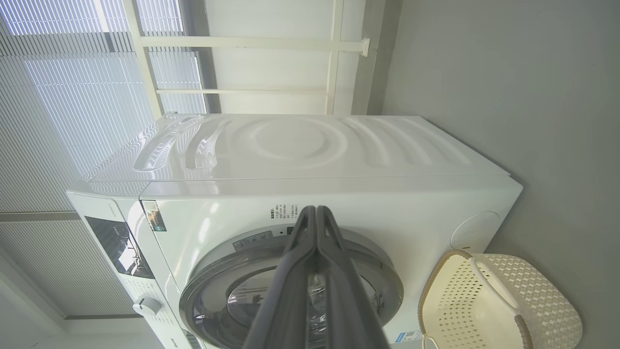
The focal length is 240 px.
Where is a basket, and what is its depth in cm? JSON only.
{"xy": [504, 294], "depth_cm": 39.6}
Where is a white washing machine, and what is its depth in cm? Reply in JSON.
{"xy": [190, 202], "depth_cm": 38.8}
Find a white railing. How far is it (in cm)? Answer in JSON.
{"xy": [332, 45], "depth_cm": 111.0}
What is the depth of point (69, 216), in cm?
153.3
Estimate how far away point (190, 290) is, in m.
0.424
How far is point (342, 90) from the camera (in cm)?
127.2
